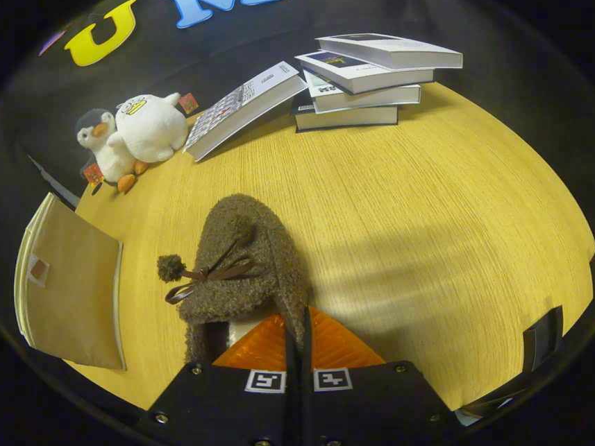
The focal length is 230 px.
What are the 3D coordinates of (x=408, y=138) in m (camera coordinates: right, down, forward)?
(0.160, -0.140, 0.280)

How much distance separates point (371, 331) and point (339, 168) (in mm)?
220

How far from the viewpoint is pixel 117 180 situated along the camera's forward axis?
1.298ft

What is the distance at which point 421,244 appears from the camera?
20.4cm

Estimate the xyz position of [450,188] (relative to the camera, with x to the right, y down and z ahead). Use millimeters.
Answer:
(184, -48, 226)

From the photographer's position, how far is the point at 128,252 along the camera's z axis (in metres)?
0.313

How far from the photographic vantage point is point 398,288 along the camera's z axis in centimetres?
18.8

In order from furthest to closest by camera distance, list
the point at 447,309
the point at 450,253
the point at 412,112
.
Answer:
the point at 412,112 → the point at 450,253 → the point at 447,309

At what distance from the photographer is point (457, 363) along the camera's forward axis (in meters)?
0.128

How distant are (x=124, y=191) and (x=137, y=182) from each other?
4.3 cm

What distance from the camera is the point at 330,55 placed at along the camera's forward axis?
31.4 cm

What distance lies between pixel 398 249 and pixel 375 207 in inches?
2.41

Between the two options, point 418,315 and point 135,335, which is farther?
point 135,335

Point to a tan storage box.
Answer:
[70, 289]

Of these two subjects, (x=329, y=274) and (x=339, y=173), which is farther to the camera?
(x=339, y=173)

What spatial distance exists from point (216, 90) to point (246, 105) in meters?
0.438

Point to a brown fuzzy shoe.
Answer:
[244, 268]

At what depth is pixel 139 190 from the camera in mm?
399

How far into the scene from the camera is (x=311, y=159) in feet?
0.991
